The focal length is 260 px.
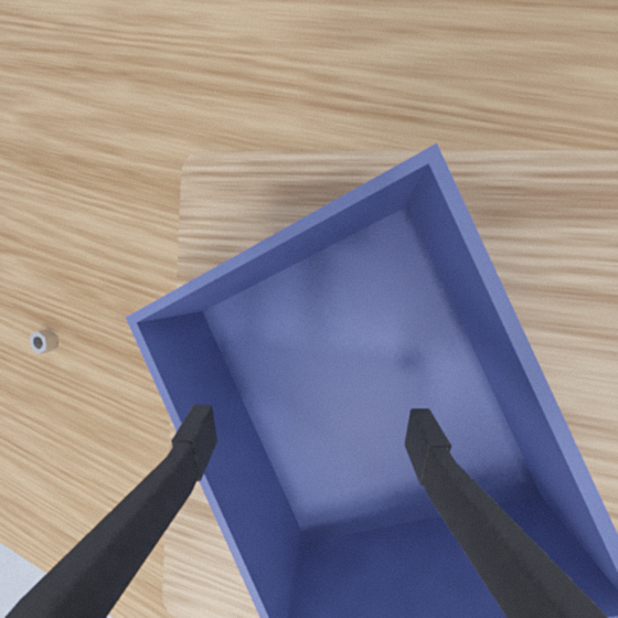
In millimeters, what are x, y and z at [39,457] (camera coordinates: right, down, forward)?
(-284, 156, 270)

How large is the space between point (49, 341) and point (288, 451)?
0.24m

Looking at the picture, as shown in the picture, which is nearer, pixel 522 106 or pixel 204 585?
pixel 522 106

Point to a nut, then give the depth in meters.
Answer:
(44, 344), 0.239 meters

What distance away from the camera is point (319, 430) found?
19.1 centimetres

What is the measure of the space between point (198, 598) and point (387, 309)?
0.32 m

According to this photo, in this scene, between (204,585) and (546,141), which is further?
(204,585)

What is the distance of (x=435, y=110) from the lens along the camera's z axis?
6.23 inches

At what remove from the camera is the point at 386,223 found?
0.17 metres

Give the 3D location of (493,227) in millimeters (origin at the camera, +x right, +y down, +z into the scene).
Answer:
(112, -49, 156)

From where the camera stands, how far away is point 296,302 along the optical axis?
7.31 inches

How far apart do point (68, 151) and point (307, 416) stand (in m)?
0.30

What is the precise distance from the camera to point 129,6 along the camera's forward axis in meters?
0.20

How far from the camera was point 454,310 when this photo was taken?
0.533ft

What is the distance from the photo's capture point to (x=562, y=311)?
152 mm

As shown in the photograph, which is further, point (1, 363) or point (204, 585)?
point (1, 363)

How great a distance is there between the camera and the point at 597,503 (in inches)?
4.04

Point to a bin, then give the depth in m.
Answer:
(345,400), 0.184 m

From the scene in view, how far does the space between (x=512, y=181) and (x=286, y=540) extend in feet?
0.91
